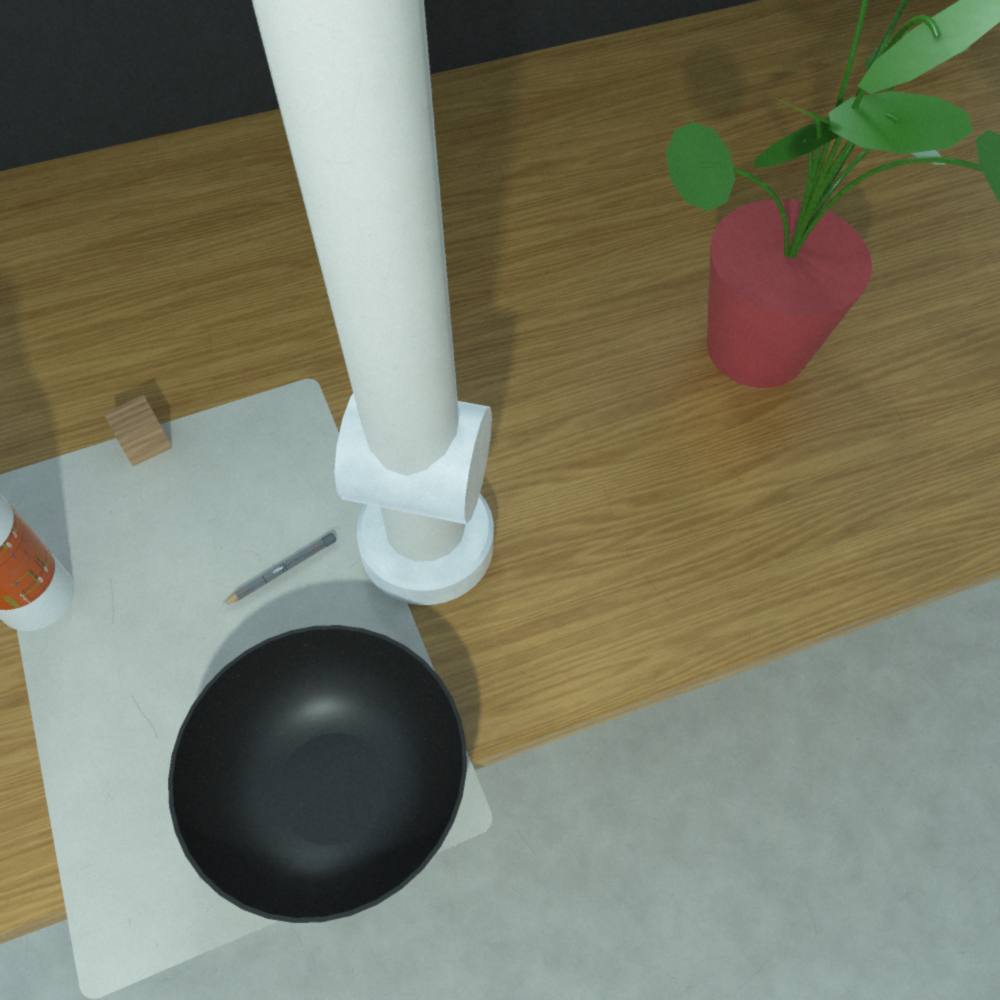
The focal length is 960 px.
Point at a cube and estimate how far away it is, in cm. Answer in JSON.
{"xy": [137, 430], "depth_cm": 81.2}
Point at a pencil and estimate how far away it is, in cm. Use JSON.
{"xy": [281, 568], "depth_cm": 77.9}
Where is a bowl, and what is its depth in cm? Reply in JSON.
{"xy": [317, 774], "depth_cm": 69.9}
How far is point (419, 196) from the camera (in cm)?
43.2
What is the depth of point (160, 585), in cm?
77.9
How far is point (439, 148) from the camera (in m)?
1.049
